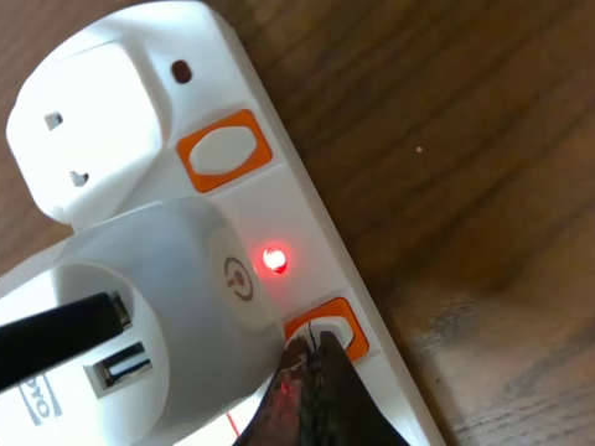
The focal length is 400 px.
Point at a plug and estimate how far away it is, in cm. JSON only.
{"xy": [84, 135], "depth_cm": 11.0}
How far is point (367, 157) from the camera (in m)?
0.118
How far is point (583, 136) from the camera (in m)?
0.102
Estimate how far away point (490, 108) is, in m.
0.108
